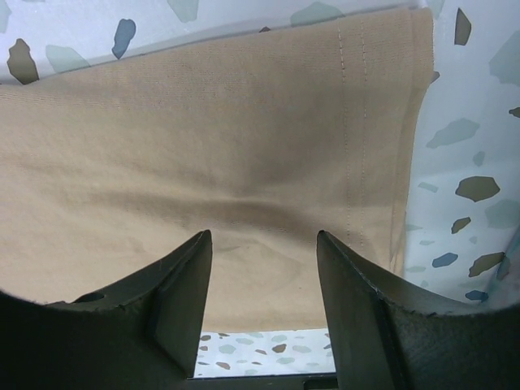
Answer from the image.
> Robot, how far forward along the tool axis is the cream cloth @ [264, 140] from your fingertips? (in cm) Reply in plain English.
Looking down the gripper's axis, the fingertips are behind the cream cloth @ [264, 140] by 3.3 centimeters.
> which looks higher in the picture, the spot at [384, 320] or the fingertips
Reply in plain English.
In the picture, the fingertips appear higher than the spot at [384, 320].
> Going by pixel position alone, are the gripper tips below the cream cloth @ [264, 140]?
Yes.
